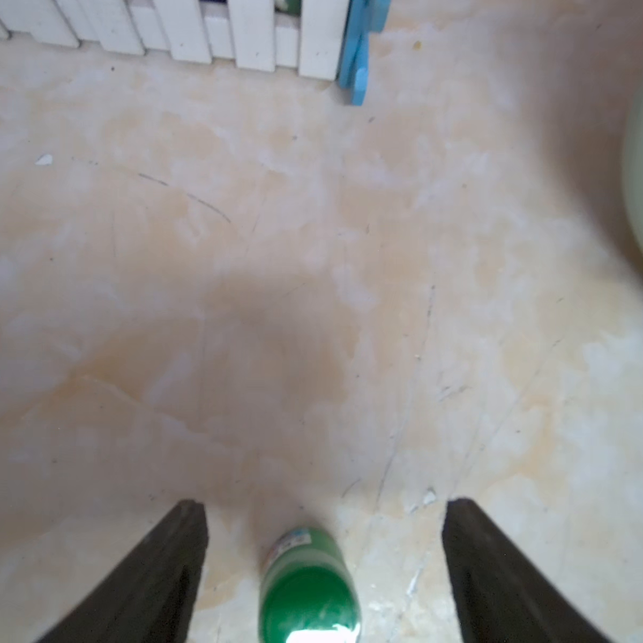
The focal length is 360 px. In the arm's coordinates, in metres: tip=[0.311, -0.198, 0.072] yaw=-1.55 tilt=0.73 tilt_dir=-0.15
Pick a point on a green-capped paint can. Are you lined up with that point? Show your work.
Green-capped paint can: at (308, 584)
Where the gripper would land if it went straight down: (299, 480)
Error right in the picture ≈ -0.001 m
Error up in the picture ≈ -0.021 m
Picture right, in the arm's axes = (cos(yaw), sin(yaw)) = (cos(-1.55), sin(-1.55)) = (0.021, -1.000)
Picture up, in the arm's axes = (-sin(yaw), cos(yaw)) = (1.000, 0.021)
Move = error right × picture right + error up × picture up = -0.001 × (0.021, -1.000) + (-0.021) × (1.000, 0.021) = (-0.021, 0.001) m
New position = tip + move = (0.311, -0.198) + (-0.021, 0.001) = (0.290, -0.197) m
Distance to move = √((-0.021)² + 0.001²) = 0.021 m
Lined up (within 0.02 m)? 0.021 ≥ 0.02, so no
